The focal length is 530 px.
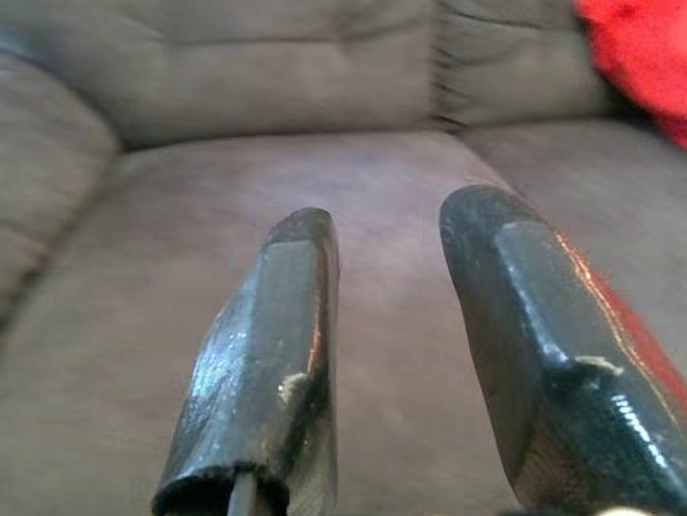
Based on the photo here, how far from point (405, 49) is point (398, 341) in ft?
1.666

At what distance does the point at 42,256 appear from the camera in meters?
0.467

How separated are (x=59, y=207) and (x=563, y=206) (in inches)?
20.23

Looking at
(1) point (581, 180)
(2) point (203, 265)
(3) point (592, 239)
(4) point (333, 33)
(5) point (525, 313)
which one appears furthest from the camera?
(4) point (333, 33)

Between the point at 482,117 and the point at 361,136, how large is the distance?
0.201m

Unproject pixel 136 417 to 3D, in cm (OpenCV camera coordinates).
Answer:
(-13.8, 10.6, 35.2)

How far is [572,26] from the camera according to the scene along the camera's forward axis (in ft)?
2.460

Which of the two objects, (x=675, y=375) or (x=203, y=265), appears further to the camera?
(x=203, y=265)

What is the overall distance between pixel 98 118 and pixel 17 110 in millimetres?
123

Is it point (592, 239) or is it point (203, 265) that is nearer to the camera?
point (203, 265)

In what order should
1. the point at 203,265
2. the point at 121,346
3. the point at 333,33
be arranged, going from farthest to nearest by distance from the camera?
1. the point at 333,33
2. the point at 203,265
3. the point at 121,346

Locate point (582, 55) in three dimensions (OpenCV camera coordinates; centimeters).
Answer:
(35.0, -29.6, 75.3)

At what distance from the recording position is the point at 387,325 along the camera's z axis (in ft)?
1.301

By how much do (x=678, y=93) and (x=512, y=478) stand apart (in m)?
0.706

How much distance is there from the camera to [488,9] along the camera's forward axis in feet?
2.432

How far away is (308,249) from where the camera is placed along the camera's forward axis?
0.073 metres

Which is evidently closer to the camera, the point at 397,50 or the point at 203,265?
the point at 203,265

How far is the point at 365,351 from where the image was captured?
0.382 m

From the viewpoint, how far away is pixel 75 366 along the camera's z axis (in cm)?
37.4

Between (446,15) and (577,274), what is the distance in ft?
2.551

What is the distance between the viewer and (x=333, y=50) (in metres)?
0.708

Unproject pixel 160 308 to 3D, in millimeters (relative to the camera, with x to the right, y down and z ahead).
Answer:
(-143, 39, 411)

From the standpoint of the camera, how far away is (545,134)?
745mm
